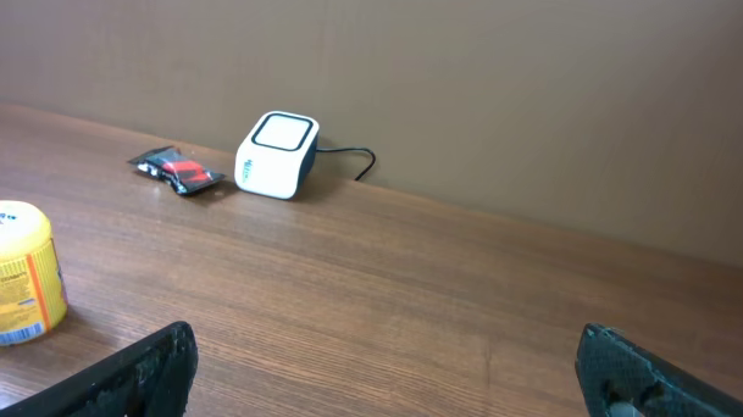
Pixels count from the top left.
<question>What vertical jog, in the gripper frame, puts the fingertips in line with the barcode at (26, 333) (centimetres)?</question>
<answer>down: 13.3</answer>
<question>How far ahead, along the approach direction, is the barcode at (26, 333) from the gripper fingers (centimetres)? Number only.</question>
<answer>13.9</answer>
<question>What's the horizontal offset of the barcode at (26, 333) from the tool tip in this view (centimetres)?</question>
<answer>left: 25.7</answer>
